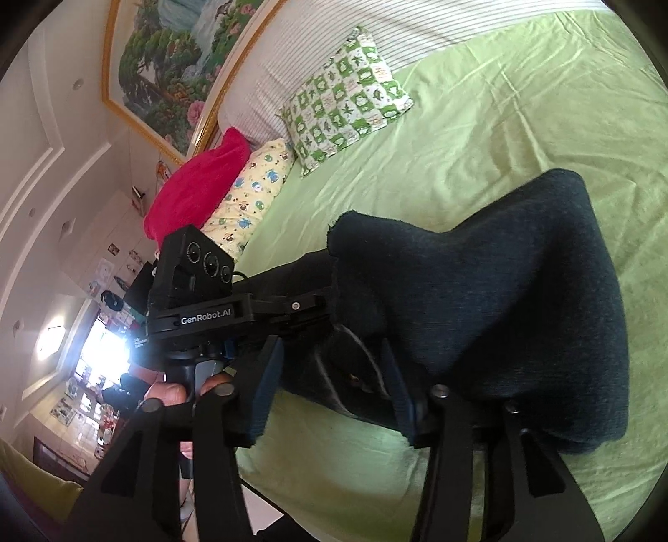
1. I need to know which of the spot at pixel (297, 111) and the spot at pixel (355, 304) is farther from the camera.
spot at pixel (297, 111)
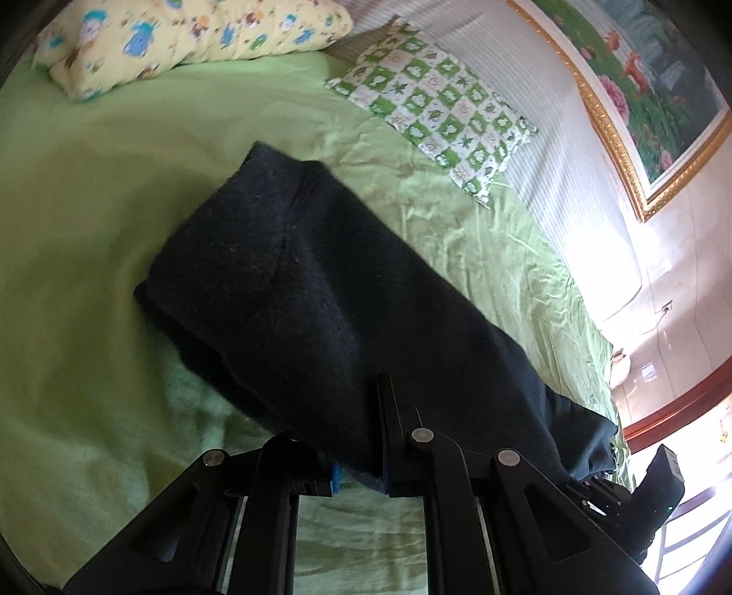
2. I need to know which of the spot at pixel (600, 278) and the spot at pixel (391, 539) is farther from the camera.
spot at pixel (600, 278)
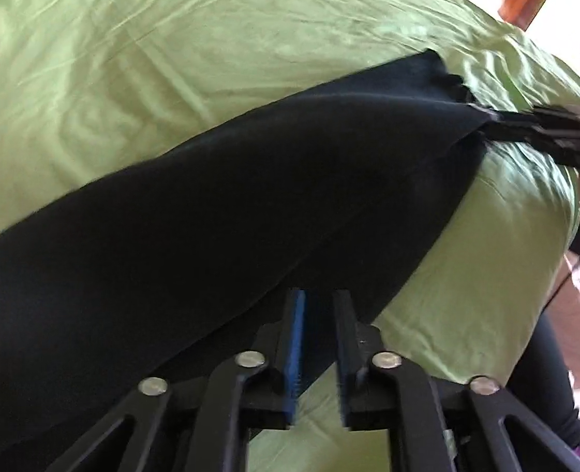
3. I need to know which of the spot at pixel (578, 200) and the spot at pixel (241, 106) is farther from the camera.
spot at pixel (578, 200)
